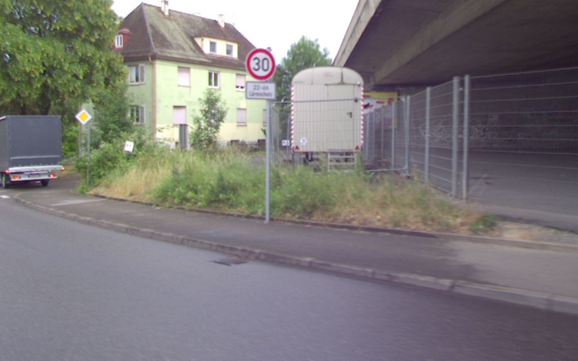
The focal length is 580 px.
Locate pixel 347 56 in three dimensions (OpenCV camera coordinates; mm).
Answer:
(3411, -6933, 32880)

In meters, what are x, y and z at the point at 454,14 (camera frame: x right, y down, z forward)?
(5.52, -5.36, 18.73)

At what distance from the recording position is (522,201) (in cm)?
961

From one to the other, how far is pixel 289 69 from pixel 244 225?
1706 inches

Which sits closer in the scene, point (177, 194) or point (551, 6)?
point (177, 194)

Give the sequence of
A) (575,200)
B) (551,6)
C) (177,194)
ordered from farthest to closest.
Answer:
1. (551,6)
2. (177,194)
3. (575,200)

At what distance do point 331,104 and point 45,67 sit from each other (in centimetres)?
2566

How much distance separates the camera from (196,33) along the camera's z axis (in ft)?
157

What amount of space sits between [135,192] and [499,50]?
53.7ft

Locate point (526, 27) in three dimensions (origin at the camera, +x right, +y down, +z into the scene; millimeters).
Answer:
(7815, -4870, 18498)

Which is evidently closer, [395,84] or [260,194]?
[260,194]

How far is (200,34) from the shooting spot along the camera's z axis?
157 feet

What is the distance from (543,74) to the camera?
3564cm

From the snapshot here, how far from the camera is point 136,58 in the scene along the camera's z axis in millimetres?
41124

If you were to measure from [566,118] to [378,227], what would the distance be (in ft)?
110

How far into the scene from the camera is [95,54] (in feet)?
108

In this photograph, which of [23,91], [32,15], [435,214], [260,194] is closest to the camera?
[435,214]

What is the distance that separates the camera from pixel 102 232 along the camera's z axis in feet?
37.7

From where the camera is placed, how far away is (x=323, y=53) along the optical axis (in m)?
52.5

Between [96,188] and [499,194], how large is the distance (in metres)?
13.4

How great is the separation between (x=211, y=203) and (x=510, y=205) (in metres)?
6.50

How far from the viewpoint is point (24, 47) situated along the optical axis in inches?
1191
